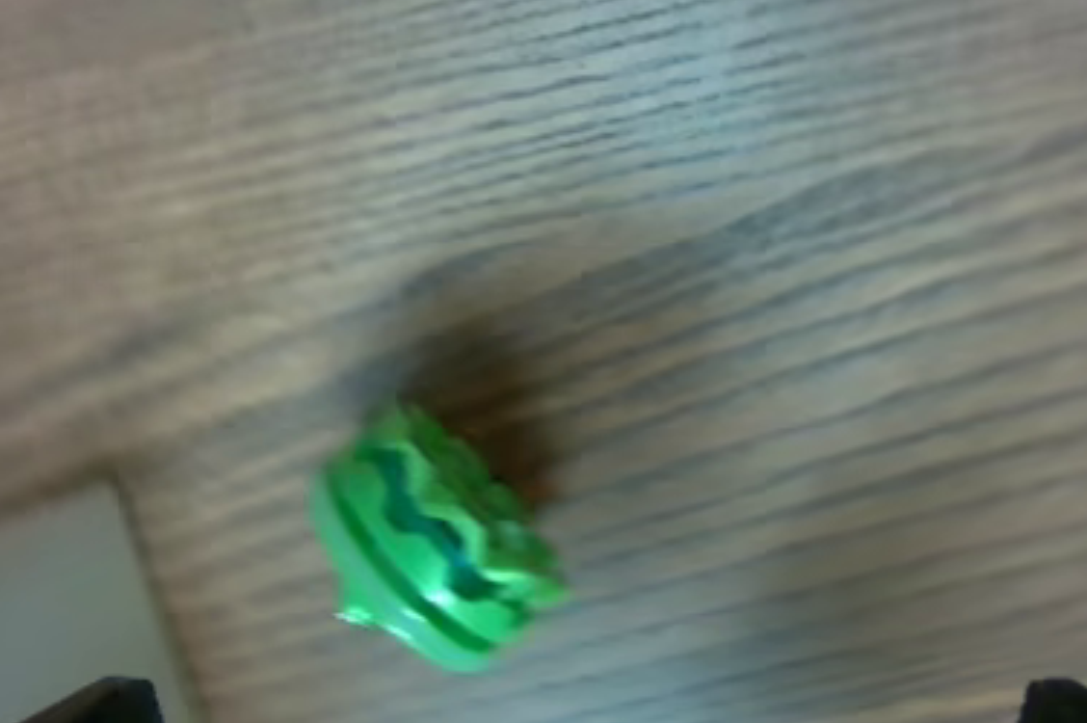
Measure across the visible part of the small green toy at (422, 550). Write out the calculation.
Real size ≈ 4.6 cm
Edge pixels: (338, 455), (505, 643)
Size in the image = √((505 − 338)² + (643 − 455)²) = 251 px
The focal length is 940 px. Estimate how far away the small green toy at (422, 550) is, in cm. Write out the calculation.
Distance from the camera = focal length × real size ÷ size in the image = 940 × 4.6 ÷ 251 = 17.2 cm
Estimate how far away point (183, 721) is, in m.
0.218
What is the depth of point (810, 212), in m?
0.198
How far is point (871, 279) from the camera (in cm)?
19.9
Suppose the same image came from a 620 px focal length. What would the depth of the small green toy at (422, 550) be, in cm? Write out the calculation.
Distance from the camera = focal length × real size ÷ size in the image = 620 × 4.6 ÷ 251 = 11.4 cm
